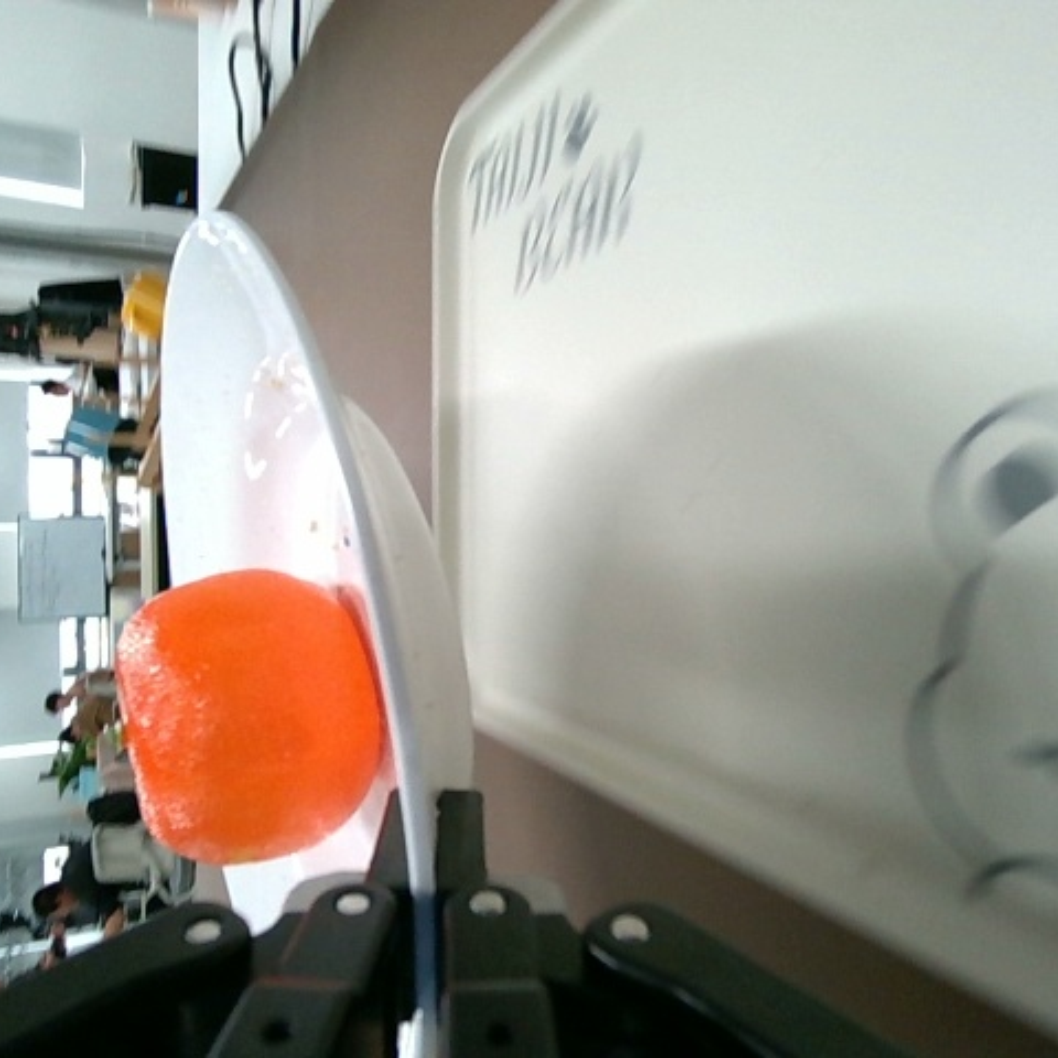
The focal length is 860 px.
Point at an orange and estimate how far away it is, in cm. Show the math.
Position in the image: (245, 682)
Edges: (224, 573), (280, 854)
Size in the image = sqrt((280 - 224)^2 + (854 - 573)^2) = 287 px
True size: about 6.6 cm
Depth = focal length * true size / size in the image = 860 * 6.6 / 287 = 19.8 cm
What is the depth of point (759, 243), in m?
0.215
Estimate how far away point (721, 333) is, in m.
0.228
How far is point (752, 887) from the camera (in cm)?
22.0
